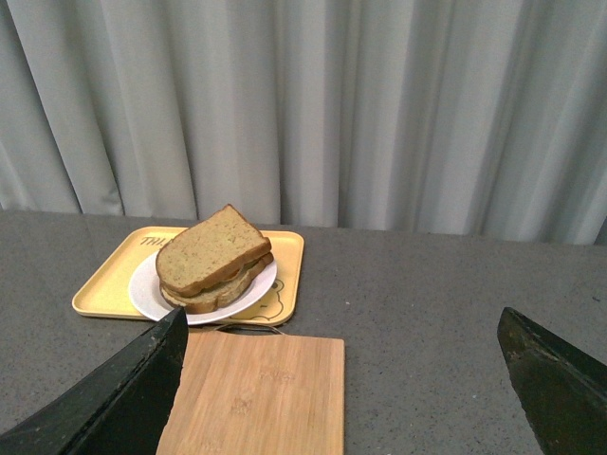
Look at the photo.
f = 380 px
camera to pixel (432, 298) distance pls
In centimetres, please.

Pixel (432, 298) sits about 54.0 centimeters away.

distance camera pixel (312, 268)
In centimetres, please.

It's roughly 60.6 centimeters from the lens.

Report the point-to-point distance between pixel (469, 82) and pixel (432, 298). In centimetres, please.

Just about 34.0 centimeters.

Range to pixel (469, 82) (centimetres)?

Estimated at 58.7 centimeters.

